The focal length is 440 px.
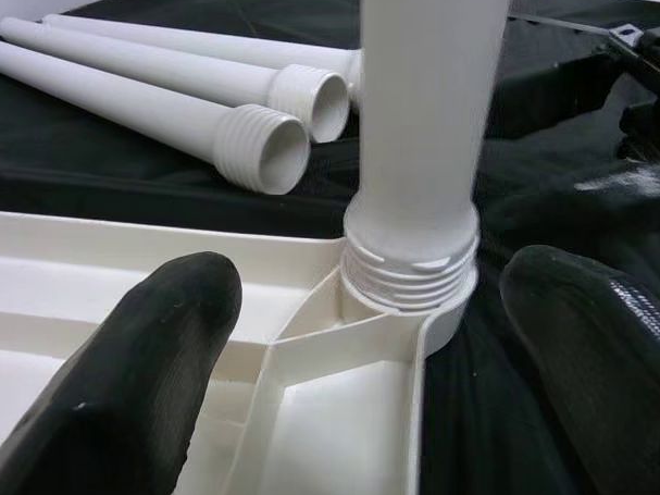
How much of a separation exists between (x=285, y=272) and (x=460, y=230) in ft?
0.269

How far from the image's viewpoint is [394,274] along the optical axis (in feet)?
0.473

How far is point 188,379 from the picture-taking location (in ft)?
0.236

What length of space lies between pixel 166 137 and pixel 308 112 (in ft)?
0.264

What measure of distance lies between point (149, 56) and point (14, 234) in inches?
6.30

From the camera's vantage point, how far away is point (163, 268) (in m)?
0.085

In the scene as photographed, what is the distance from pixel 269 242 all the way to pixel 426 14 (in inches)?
4.49

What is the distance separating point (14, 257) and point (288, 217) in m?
0.137

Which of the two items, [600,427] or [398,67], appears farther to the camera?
[398,67]

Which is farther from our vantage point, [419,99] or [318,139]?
[318,139]

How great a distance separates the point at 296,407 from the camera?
0.156 metres

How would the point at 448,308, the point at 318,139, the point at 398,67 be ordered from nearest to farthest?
the point at 398,67 → the point at 448,308 → the point at 318,139

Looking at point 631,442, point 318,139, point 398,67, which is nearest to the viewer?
point 631,442

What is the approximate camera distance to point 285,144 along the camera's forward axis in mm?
231

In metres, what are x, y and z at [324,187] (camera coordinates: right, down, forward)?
(-0.003, -0.034, 0.247)

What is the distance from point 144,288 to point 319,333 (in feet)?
0.283

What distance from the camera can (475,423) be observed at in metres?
0.152

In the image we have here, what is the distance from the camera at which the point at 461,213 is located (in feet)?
0.446

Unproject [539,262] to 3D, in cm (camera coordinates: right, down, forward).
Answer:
(4.1, 0.3, 8.7)

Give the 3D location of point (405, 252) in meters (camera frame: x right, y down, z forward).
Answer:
(0.024, 0.002, 0.140)

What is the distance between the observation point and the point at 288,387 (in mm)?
161

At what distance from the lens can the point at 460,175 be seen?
0.408 feet

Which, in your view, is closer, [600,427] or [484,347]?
[600,427]
